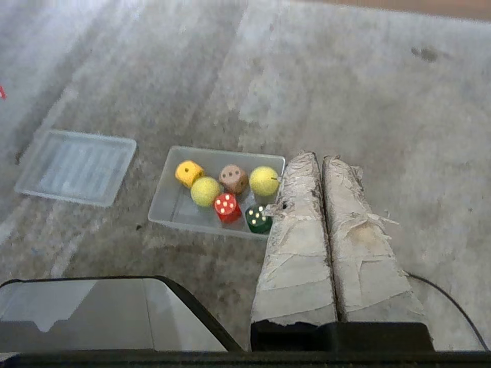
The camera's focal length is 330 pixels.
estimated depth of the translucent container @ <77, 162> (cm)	84.3
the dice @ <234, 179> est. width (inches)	2.6
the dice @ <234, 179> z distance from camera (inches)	28.7
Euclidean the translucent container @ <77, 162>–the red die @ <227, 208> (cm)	45.2
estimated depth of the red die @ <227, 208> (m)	0.702
